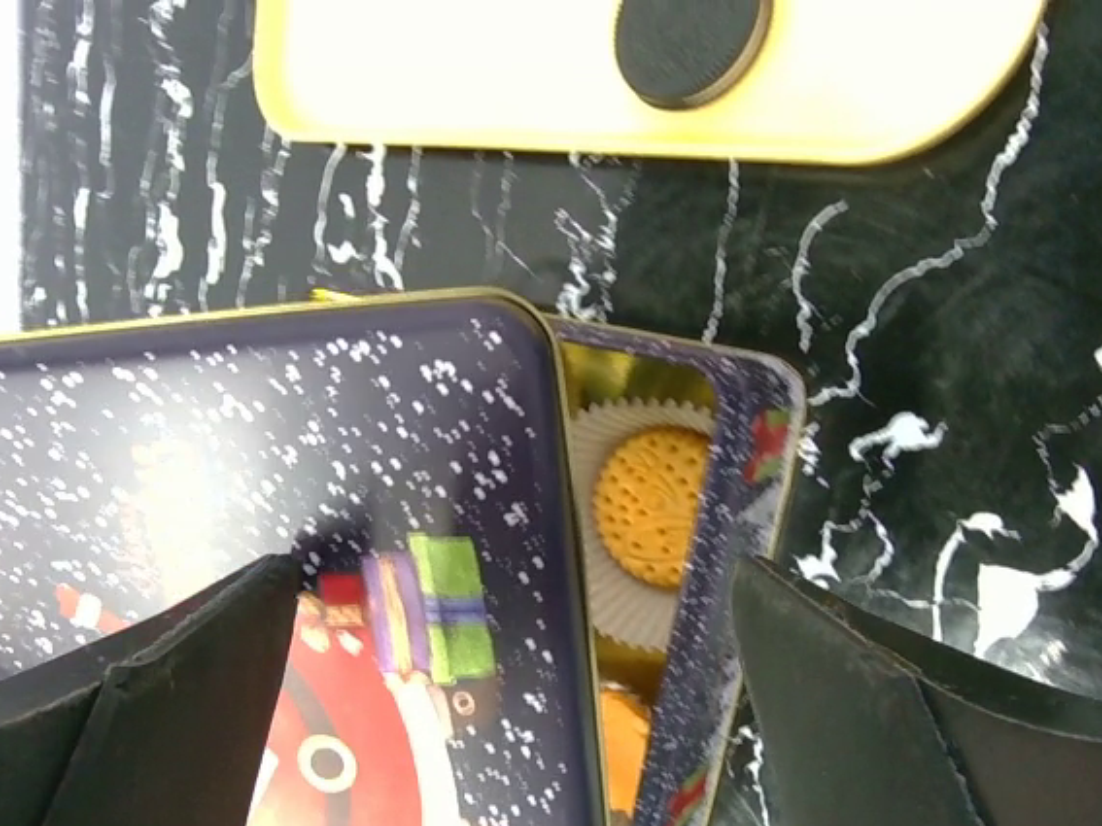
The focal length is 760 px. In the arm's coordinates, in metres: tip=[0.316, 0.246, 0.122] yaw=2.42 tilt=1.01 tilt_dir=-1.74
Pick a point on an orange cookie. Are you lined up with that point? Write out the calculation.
Orange cookie: at (648, 496)
Spot straight below the gripper: (509, 573)
Offset right in the picture ≈ -0.024 m (measured in the arm's xy plane; from this camera angle, the point appears right of the landing spot)
Offset up in the picture ≈ 0.007 m
Picture right, in the arm's axes = (cos(yaw), sin(yaw)) = (cos(2.42), sin(2.42)) = (-0.751, 0.661)
Picture up, in the arm's axes = (-sin(yaw), cos(yaw)) = (-0.661, -0.751)
Move = offset right × picture right + offset up × picture up = -0.024 × (-0.751, 0.661) + 0.007 × (-0.661, -0.751) = (0.013, -0.021) m
Target = tip + move = (0.316, 0.246) + (0.013, -0.021) = (0.329, 0.225) m
Length of the move = √(0.013² + (-0.021)²) = 0.025 m
Lined up (within 0.02 m)? 0.025 ≥ 0.02, so no
